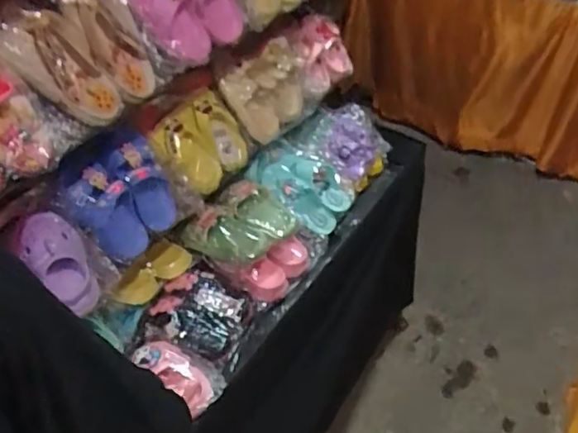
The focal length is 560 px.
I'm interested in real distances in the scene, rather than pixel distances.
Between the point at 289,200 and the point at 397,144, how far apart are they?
43.0 cm

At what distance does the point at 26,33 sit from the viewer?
694 millimetres

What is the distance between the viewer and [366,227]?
5.393 feet

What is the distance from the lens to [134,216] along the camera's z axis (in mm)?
919

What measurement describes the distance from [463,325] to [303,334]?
0.546m

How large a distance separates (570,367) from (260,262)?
117.2cm

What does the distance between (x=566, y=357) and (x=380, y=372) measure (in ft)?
1.877

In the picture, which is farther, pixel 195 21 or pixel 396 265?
pixel 396 265

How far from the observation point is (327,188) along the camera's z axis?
1.171 meters

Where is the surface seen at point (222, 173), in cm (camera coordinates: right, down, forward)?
(-12.3, -8.0, 103.4)

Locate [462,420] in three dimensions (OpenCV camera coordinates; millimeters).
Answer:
(492, 577, 1597)

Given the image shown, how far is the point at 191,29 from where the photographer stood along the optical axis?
3.004 ft

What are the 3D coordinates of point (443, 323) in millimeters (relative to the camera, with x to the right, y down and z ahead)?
(524, 363, 1910)

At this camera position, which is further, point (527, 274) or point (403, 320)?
point (527, 274)

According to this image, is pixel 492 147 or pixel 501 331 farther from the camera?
pixel 492 147

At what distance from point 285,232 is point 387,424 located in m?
0.815

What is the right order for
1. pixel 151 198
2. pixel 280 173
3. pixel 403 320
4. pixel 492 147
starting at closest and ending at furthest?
pixel 151 198, pixel 280 173, pixel 403 320, pixel 492 147

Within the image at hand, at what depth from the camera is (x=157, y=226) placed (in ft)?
3.101

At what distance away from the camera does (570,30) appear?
198.9 cm

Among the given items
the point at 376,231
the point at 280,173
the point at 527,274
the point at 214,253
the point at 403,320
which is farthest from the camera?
the point at 527,274

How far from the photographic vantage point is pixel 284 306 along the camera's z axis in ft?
3.395

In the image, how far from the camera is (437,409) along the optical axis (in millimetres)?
1632

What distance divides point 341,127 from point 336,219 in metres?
0.277
